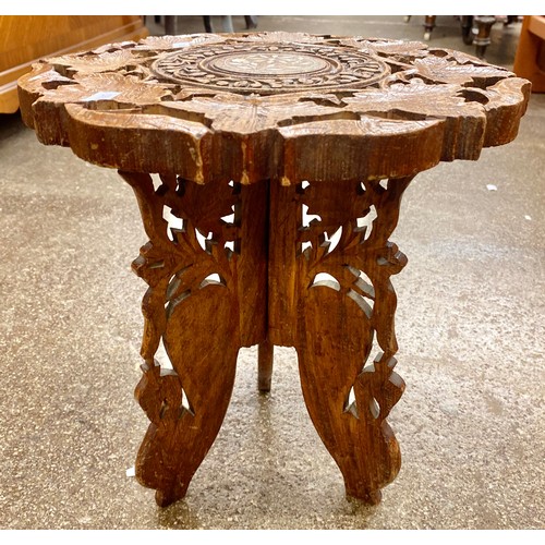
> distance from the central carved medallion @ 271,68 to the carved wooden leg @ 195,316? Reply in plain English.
Approximately 224 mm.
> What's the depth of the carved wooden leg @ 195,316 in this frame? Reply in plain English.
Its depth is about 737 mm.
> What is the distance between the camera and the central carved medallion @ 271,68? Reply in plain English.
It's 777 mm away.
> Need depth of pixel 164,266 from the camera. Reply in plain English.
The depth is 713 mm.
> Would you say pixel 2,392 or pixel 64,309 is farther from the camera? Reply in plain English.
pixel 64,309
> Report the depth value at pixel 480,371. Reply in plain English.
It's 996 mm away.
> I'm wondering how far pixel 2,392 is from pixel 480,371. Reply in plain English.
Close to 512 mm.
